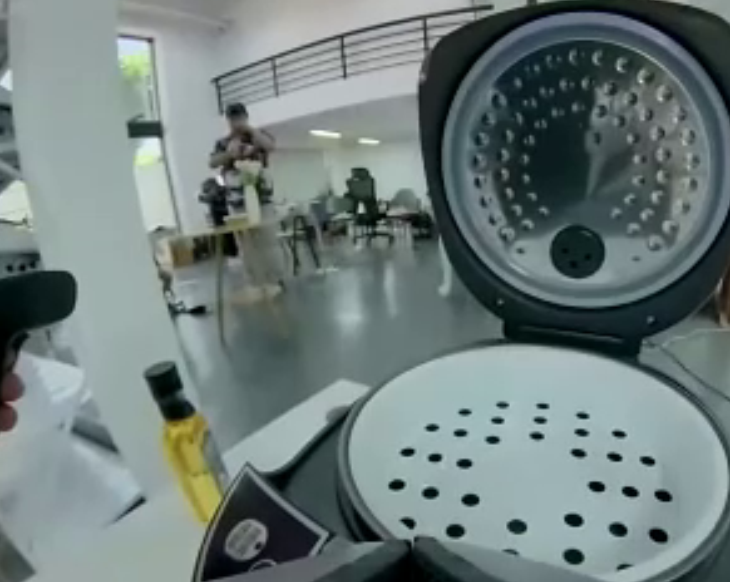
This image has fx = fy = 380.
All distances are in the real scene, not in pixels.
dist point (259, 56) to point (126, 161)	7195 millimetres.
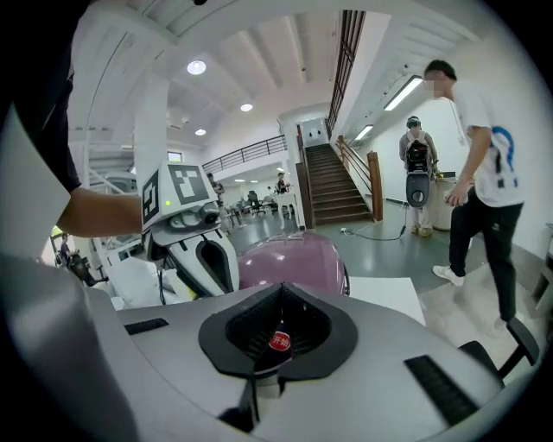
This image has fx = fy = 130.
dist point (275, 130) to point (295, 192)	5412 millimetres.
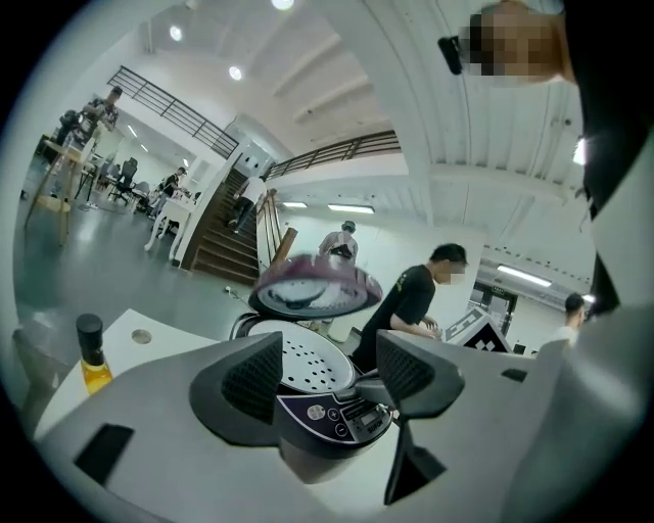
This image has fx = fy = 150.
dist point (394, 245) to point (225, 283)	3019 millimetres.
